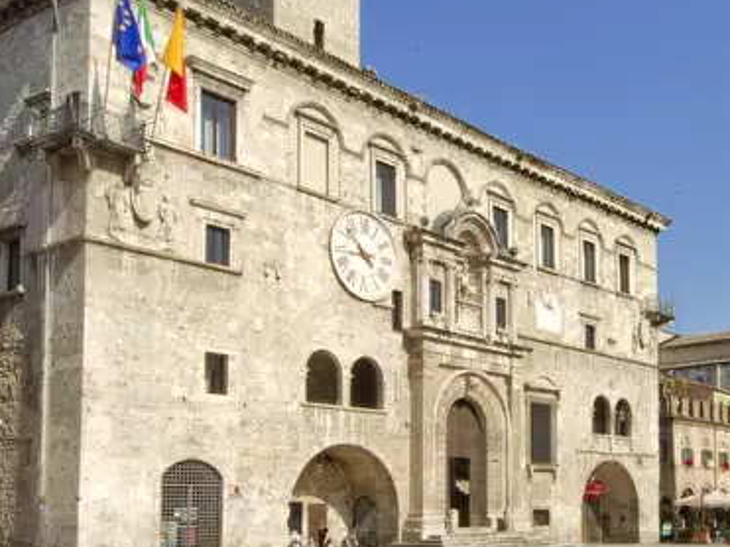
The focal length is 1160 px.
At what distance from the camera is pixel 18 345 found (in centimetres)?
2819

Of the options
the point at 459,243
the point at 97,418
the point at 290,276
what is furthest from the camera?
the point at 459,243

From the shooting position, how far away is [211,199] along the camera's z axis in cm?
3047

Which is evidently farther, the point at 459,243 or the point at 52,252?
the point at 459,243

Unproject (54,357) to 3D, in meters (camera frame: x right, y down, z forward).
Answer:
(-7.36, 1.97, 27.28)

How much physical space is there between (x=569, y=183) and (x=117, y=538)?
2653 centimetres

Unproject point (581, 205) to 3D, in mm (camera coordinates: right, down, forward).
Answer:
(9008, -2851, 48355)

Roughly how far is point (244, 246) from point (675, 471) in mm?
31871

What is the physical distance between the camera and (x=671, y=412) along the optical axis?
5624 cm

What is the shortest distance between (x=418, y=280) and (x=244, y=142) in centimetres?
859

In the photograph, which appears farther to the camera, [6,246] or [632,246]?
[632,246]

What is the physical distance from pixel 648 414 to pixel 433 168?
17.7m

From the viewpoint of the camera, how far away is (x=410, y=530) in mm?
35987

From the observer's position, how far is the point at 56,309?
27435mm

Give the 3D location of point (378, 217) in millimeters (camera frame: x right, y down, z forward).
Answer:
(429, -1796, 36731)

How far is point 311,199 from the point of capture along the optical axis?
1339 inches

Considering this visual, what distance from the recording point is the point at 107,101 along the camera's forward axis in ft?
91.6

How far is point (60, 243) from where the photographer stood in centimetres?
2753

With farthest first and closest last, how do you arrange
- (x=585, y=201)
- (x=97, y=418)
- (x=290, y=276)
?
(x=585, y=201) → (x=290, y=276) → (x=97, y=418)

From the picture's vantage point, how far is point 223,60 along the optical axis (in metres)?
31.6

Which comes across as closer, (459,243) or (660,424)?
(459,243)

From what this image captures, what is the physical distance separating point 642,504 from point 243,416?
24.6m

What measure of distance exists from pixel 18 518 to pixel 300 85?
1455 centimetres
